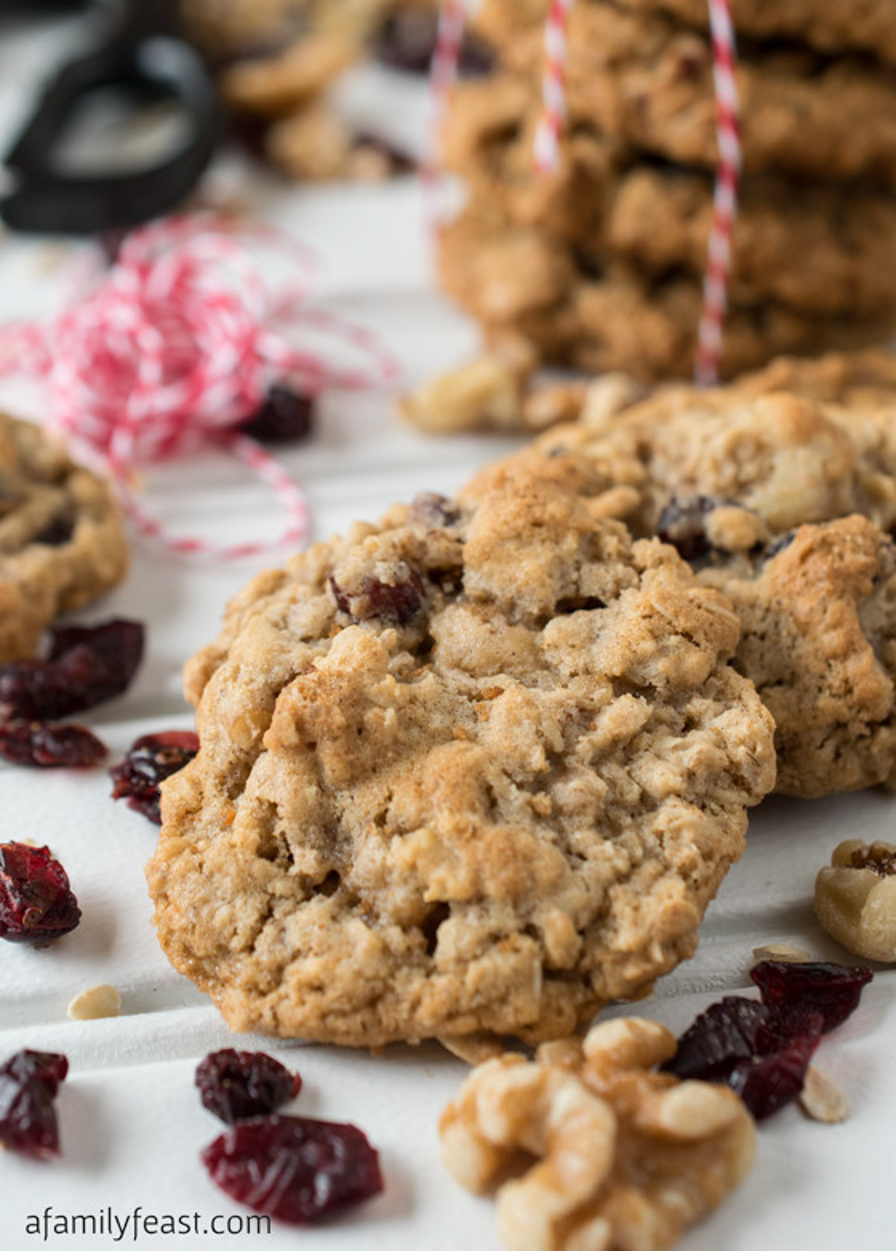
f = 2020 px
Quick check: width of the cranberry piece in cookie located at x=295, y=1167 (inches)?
0.4 in
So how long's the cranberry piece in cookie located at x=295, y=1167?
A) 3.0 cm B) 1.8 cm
B
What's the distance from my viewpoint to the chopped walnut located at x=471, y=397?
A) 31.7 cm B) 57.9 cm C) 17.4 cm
A
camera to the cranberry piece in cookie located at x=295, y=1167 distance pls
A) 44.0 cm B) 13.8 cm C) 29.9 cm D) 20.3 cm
D
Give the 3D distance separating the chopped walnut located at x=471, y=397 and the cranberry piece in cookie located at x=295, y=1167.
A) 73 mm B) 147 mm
B
